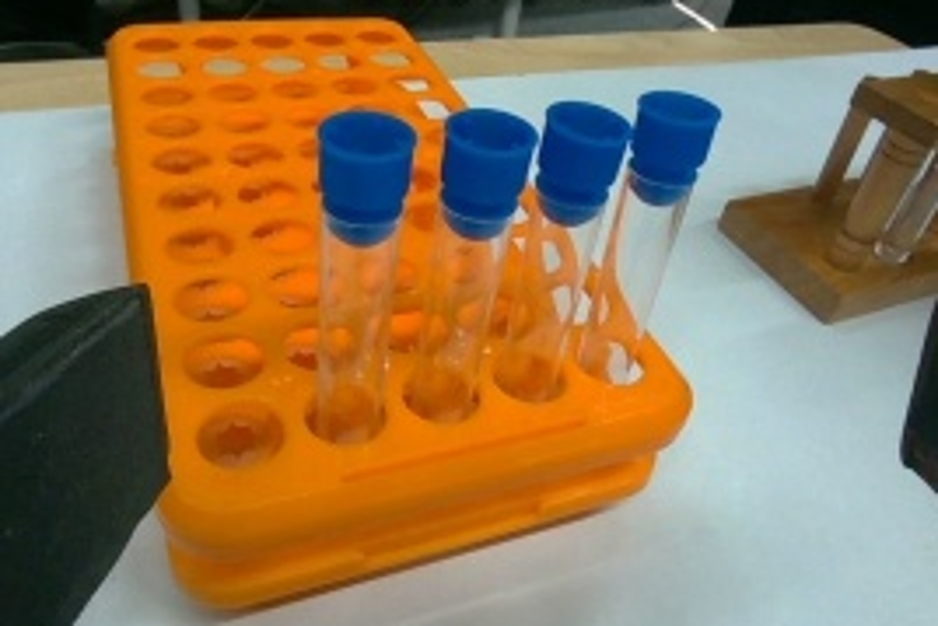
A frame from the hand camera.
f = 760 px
The span of the blue cap at (365, 138) along its longest direction is 2 cm.
Comparing the blue cap at (365, 138) with the orange rack at (299, 512), the object at greater depth is the orange rack.
